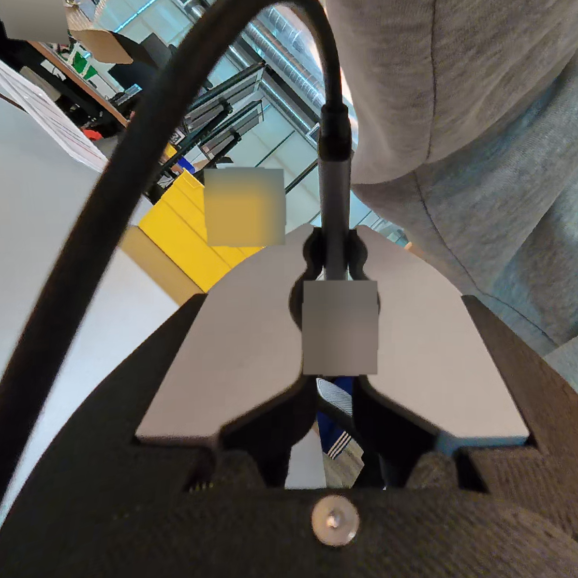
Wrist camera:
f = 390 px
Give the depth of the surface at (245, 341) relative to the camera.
About 85 mm.
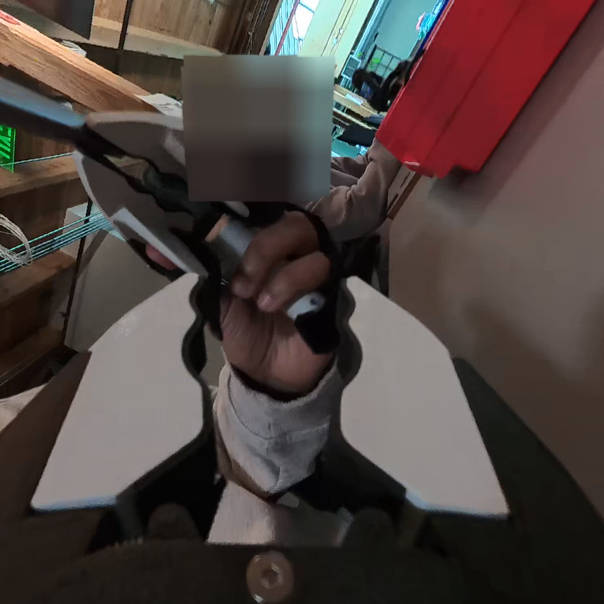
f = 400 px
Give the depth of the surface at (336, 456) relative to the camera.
About 77 mm.
